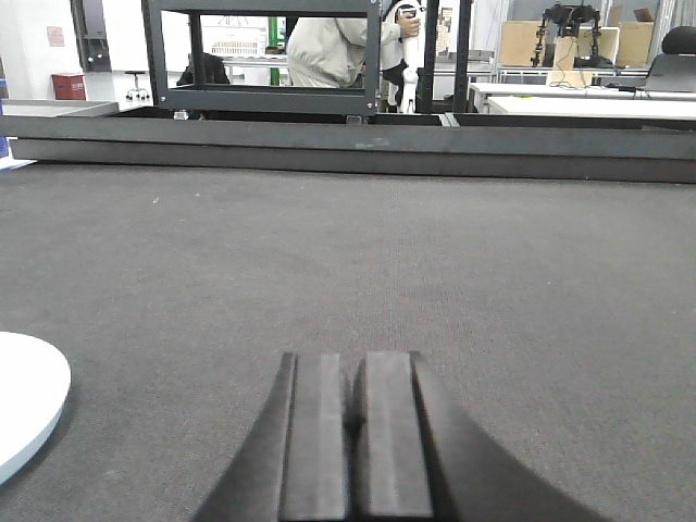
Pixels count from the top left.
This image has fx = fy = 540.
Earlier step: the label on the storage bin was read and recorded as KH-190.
Question: Guess how far the dark mat near (435, 250) is from the lens. Report lengths in centimeters.
Answer: 62.5 cm

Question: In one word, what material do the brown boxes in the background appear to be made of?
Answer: Cardboard

Question: What is the direct line distance between the spot at (411, 232) and the spot at (162, 271) in centimeters?
Answer: 30.3 cm

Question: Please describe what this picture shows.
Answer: A gripper extends over a dark tabletop with a white rounded object at the left edge, while a person in a light jacket and some workshop equipment are visible in the background.

Question: Need to know if the spot at (399, 418) is further from the camera than the spot at (645, 325). (Y/N)
Answer: N

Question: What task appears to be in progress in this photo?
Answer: No task is clearly under way, as the gripper is simply held over a mostly empty dark surface.

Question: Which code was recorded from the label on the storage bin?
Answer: The code was KH-190.

Question: Say the depth of the spot at (276, 139). Report lengths in centimeters.
Answer: 96.9 cm

